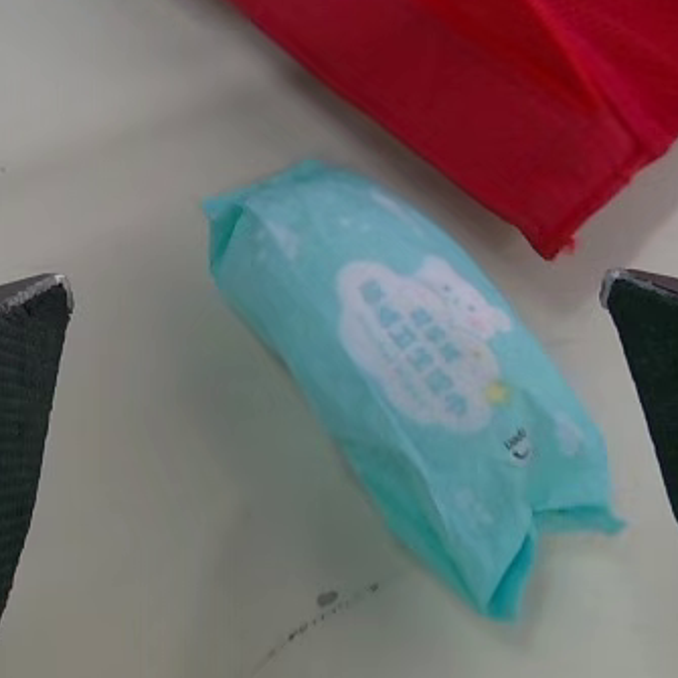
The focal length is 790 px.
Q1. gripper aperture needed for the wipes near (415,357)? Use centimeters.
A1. 4.4 cm

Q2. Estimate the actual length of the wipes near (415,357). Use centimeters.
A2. 9.2 cm

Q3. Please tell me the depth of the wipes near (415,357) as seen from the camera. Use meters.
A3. 0.149 m

